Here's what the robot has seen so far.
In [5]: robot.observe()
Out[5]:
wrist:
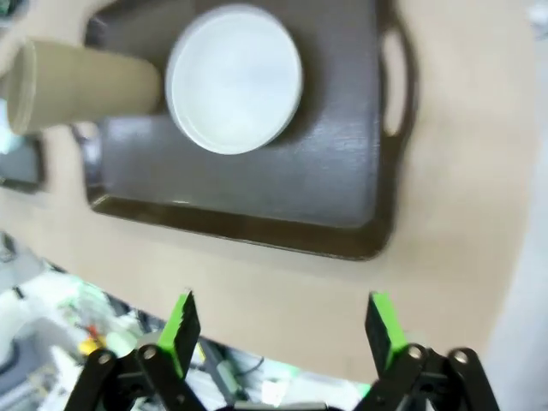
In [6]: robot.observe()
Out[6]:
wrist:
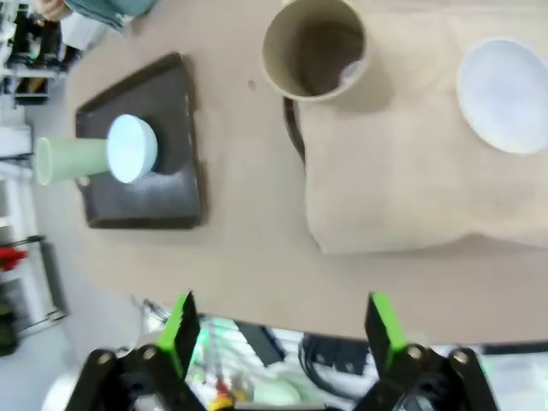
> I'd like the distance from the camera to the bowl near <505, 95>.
9.9 inches
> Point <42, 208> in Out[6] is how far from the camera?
110.6 inches
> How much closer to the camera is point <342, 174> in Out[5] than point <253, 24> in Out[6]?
5.1 inches
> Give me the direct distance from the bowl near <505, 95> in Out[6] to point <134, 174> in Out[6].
20.8 inches
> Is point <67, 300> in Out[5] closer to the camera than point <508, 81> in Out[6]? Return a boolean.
False
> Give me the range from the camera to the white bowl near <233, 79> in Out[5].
10.4 inches
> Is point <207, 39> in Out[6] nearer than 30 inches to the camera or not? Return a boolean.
True
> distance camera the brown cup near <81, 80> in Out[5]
8.4 inches
